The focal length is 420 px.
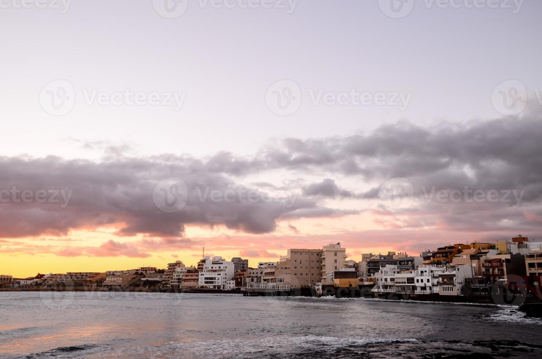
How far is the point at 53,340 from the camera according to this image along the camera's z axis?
36.0m

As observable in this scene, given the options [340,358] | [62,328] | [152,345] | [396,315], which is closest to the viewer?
[340,358]

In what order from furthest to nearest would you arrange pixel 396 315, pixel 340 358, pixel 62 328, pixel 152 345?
pixel 396 315, pixel 62 328, pixel 152 345, pixel 340 358

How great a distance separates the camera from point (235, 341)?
3441 cm

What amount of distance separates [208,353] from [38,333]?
2163cm

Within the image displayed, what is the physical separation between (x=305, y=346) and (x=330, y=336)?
6626 millimetres

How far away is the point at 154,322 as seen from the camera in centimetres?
5081

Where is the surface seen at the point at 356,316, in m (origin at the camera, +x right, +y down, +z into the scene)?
(12.02, 19.14, 58.12)

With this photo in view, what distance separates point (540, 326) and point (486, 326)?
5.44 metres

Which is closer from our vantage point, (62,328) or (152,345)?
(152,345)

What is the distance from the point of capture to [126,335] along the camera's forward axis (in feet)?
128

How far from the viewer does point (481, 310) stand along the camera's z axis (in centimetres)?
6525

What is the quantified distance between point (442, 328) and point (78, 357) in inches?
1325

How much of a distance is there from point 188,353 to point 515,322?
3796 centimetres

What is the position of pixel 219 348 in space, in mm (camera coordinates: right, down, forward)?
(-3852, 12590, 30875)

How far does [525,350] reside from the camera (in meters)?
29.1

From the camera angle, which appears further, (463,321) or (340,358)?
(463,321)

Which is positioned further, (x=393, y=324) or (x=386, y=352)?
(x=393, y=324)

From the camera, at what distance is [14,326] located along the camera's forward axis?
4722cm

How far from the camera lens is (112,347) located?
31.7 meters

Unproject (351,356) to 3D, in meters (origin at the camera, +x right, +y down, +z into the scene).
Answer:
(5.35, 11.72, 27.50)

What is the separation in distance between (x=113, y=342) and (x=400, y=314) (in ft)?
137

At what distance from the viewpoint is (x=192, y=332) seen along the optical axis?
136 ft
